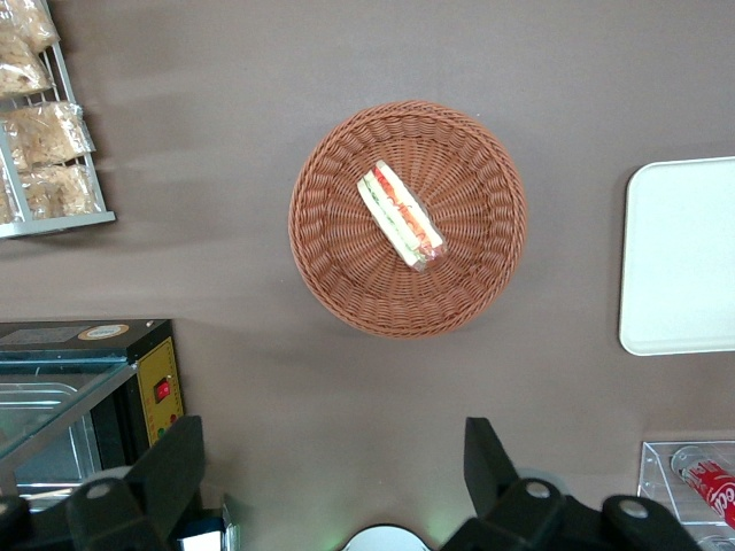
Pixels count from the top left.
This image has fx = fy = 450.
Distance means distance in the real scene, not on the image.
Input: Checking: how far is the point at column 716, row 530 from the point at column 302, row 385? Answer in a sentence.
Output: The distance from the point at column 716, row 530 to the point at column 302, row 385 is 65.3 cm.
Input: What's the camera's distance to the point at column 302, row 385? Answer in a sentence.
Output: The estimated depth of the point at column 302, row 385 from the camera is 66.9 cm.
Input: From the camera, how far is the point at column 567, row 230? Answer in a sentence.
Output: In camera coordinates, the point at column 567, row 230 has a depth of 59.8 cm.
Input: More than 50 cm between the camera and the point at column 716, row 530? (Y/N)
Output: Y
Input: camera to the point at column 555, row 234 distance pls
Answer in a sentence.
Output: Looking through the camera, the point at column 555, row 234 is about 59.9 cm away.
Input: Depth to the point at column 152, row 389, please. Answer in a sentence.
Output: Seen from the camera, the point at column 152, row 389 lies at a depth of 58.3 cm.
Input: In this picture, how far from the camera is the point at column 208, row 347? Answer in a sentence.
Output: The estimated depth of the point at column 208, row 347 from the camera is 66.2 cm.
